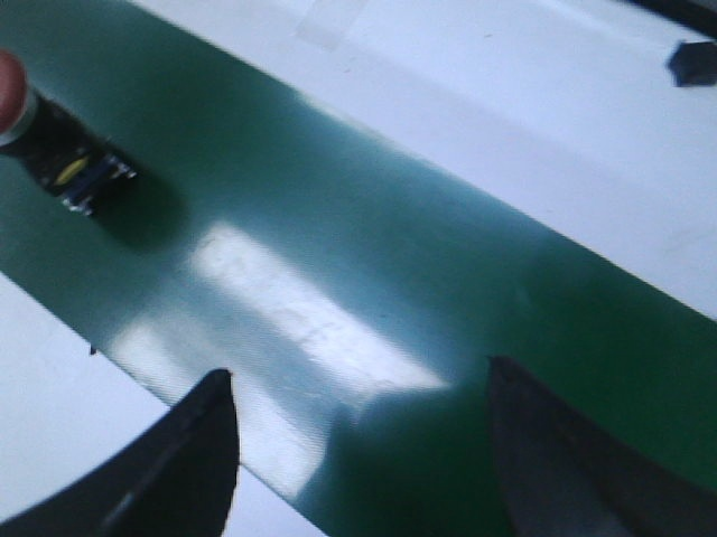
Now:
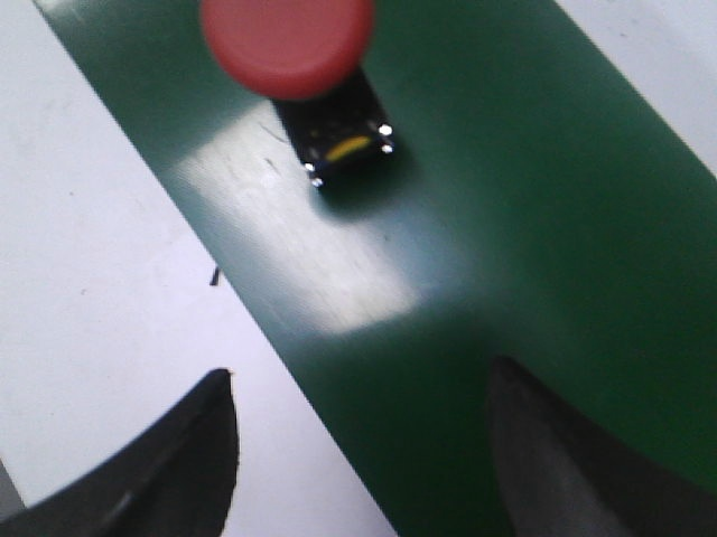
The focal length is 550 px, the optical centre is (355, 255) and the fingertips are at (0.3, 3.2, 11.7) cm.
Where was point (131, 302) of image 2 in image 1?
[29, 392]
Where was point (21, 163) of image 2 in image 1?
out of view
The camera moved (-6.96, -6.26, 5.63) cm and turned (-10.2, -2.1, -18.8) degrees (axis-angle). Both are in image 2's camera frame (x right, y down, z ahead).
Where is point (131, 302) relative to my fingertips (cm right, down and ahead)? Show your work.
Match in image 1: (29, 392)
Lens distortion: small
Without the rotation = (29, 392) rotated by (10.2, 2.1, 18.8) degrees = (49, 187)
Parallax in y = 187 − 302 = -115 px
Pixels from centre = 187 − 255 = -68 px
Depth = (focal length × move down − pixels from centre × move ahead) / parallax = (550 × (-6.26) − (-68) × 5.63) / (-115) = (-3443 − (-382.84)) / (-115) = -3060.16 / (-115) = 26.6 cm
Right of the camera = (x − centre x) × depth / focal length = (131 − 355) × 26.6 / 550 = -10.8 cm
Down from the camera = (y − centre y) × depth / focal length = (302 − 255) × 26.6 / 550 = 2.3 cm
From the fingertips = (right, down, depth) − fingertips = (-10.8, 2.3, 26.6) − (0.3, 3.2, 11.7) = (-11.1, -0.9, 14.9) cm
Between the fingers? no
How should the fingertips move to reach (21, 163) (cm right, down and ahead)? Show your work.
Match in image 1: out of view, so can't triangulate
Estimated depth ≈ 27.8 cm
Right of the camera ≈ -16.6 cm
Down from the camera ≈ -4.6 cm
From the fingertips = (right, down, depth) − fingertips = (-16.6, -4.6, 27.8) − (0.3, 3.2, 11.7) = (-16.9, -7.8, 16.1) cm
Between the fingers? no
